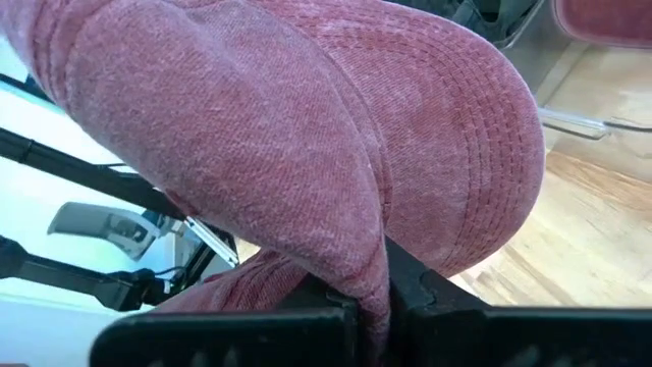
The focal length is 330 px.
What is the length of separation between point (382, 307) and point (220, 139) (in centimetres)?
4.8

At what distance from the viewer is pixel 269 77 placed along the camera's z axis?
0.08m

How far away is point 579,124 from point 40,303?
10.925 feet

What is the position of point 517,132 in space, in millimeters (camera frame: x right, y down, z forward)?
(66, -19, 117)

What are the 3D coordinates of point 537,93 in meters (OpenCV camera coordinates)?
(0.224, -0.099, 0.358)

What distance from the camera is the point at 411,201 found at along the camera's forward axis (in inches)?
4.51

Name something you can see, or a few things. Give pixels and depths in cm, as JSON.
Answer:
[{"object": "stitched brim", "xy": [474, 153], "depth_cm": 11.7}]

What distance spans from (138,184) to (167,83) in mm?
686

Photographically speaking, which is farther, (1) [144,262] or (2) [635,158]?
(1) [144,262]

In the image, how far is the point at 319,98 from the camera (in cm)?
8.6

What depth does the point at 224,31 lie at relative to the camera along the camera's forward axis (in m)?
0.08

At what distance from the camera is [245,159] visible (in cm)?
6.9

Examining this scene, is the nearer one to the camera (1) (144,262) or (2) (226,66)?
(2) (226,66)

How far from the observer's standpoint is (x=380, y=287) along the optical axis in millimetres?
68

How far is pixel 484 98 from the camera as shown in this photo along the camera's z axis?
11.5cm

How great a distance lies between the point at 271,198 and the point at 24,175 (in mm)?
3344

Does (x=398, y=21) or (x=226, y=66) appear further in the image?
(x=398, y=21)

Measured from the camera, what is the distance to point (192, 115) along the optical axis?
6.9cm
